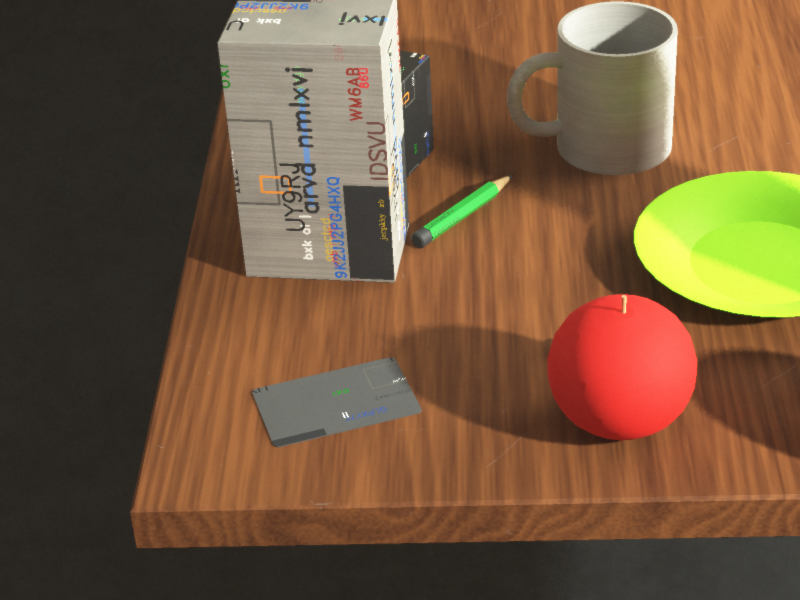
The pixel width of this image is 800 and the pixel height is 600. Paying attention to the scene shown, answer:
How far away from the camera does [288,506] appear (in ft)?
3.020

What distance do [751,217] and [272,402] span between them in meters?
0.338

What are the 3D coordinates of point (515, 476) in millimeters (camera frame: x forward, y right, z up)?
(929, 62, -94)

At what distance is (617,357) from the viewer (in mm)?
903

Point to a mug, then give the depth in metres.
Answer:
(608, 89), 1.131 metres

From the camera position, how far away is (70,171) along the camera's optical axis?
261.3 cm

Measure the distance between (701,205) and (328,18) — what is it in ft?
0.897

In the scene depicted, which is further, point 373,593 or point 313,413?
point 373,593

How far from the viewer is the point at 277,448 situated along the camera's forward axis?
958 millimetres

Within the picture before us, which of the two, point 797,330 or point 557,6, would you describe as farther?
point 557,6

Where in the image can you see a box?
(317,137)

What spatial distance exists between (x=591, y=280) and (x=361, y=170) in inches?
6.27

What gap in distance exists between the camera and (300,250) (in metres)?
1.074

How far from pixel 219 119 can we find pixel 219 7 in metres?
1.830

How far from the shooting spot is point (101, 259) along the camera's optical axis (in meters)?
2.418

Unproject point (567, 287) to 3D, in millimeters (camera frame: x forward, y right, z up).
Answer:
(1067, 102, 8)

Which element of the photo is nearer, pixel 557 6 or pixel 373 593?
pixel 557 6

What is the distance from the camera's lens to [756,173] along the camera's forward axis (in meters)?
1.124

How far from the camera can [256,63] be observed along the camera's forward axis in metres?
1.000
